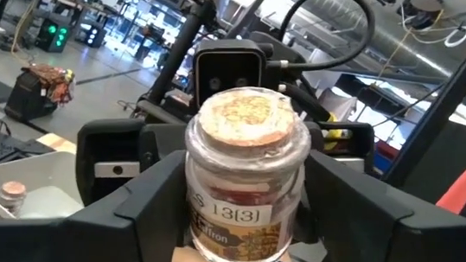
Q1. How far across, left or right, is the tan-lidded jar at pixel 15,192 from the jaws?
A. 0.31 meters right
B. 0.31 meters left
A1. B.

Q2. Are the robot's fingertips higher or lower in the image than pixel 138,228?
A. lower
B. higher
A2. B.

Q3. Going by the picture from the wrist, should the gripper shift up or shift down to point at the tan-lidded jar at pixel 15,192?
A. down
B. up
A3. A.

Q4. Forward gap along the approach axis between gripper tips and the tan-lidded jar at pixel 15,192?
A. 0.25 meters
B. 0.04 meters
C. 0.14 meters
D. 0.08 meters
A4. A.

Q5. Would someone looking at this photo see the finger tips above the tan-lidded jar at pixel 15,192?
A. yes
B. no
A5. A.

